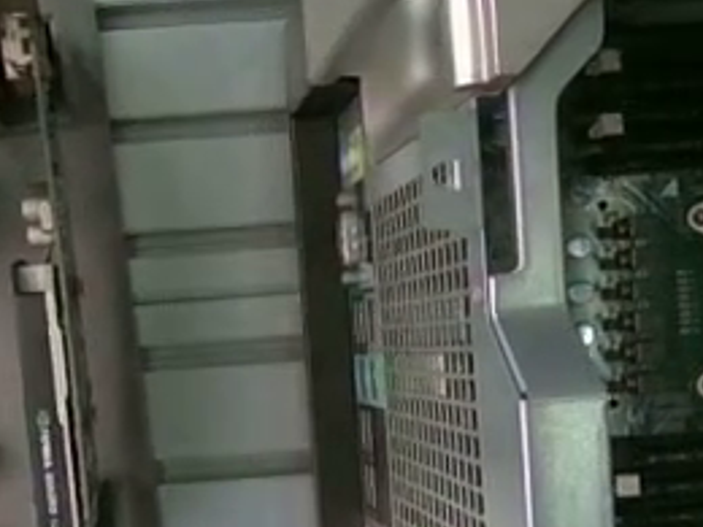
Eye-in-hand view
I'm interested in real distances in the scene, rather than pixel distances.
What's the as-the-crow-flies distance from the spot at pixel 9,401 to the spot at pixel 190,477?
around 6.8 centimeters

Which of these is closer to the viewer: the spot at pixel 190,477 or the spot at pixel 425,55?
the spot at pixel 425,55

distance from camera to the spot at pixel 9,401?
around 34.3 centimeters

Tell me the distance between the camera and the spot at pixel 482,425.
around 23.3 centimeters

